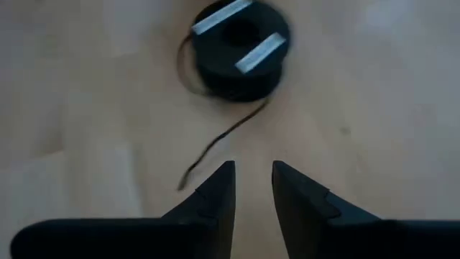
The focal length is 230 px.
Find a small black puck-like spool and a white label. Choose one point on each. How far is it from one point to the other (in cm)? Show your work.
Small black puck-like spool: at (223, 45), depth ≈ 15.0 cm
White label: at (274, 42), depth ≈ 14.9 cm
Gap across the image ≈ 3.3 cm
Depth gap = 15.0 - 14.9 = 0.1 cm
Straight-line distance = √(gap across the image² + depth gap²) = √(3.3² + 0.1²) = 3.3 cm
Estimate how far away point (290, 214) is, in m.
0.081
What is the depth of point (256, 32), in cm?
15.5
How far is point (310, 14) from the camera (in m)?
0.202
